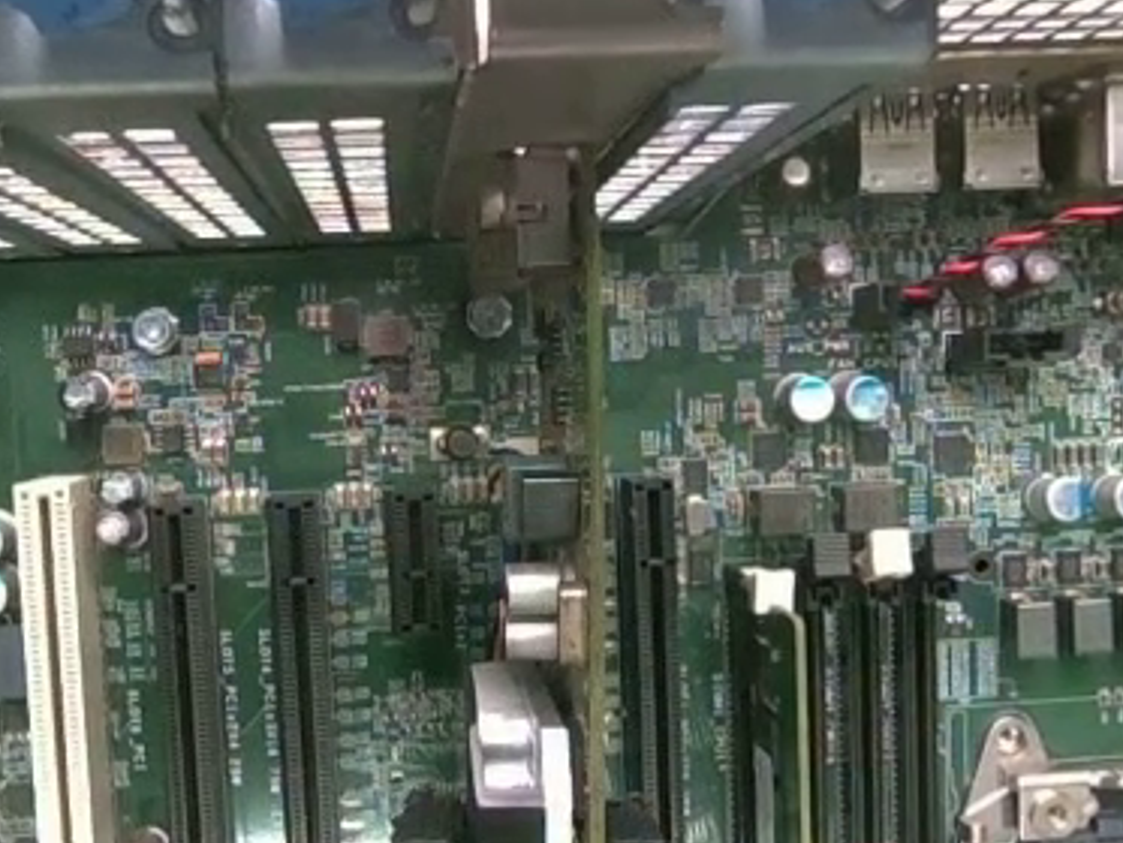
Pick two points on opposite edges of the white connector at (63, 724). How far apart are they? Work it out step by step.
Real span ≈ 1.2 cm
Edge pixels: (31, 727), (106, 722)
Apparent span = √((106 - 31)² + (727 - 722)²) = 75 px
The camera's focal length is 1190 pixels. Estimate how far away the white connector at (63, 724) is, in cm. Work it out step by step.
Depth = focal length · real span / apparent span = 1190 · 1.2 / 75 = 19.0 cm
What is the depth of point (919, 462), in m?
0.216
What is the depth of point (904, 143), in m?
0.198
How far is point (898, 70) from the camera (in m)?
0.108
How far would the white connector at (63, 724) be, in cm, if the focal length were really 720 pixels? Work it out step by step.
Depth = focal length · real span / apparent span = 720 · 1.2 / 75 = 11.5 cm
